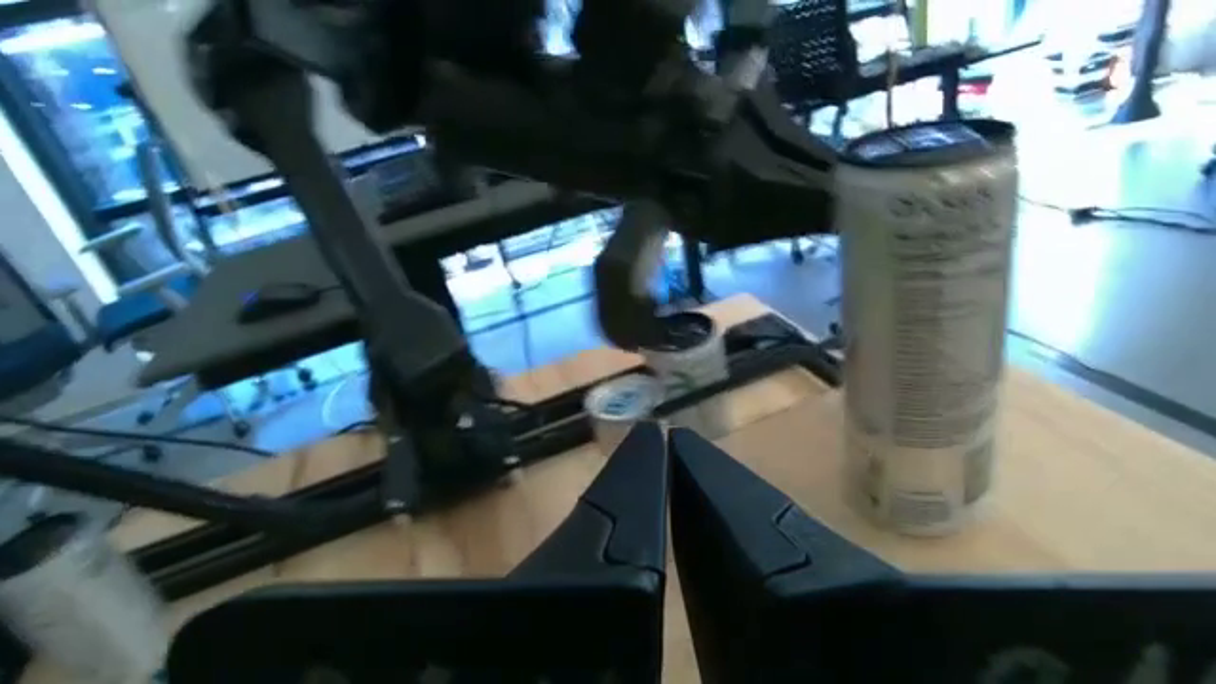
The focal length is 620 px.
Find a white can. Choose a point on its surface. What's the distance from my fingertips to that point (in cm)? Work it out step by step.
Where the fingertips would meet: at (680, 446), depth ≈ 10.9 cm
White can: at (622, 399), depth ≈ 41.8 cm
Forward = object depth - fingertip depth = 41.8 - 10.9 = 30.9 cm
Right of the fingertips ≈ -0.9 cm
Down from the fingertips ≈ 2.1 cm
Total distance = √(forward² + right² + down²) = √(30.9² + (-0.9)² + 2.1²) = 31.0 cm
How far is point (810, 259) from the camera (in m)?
2.914
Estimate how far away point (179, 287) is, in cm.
248.4
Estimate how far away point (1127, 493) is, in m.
0.251
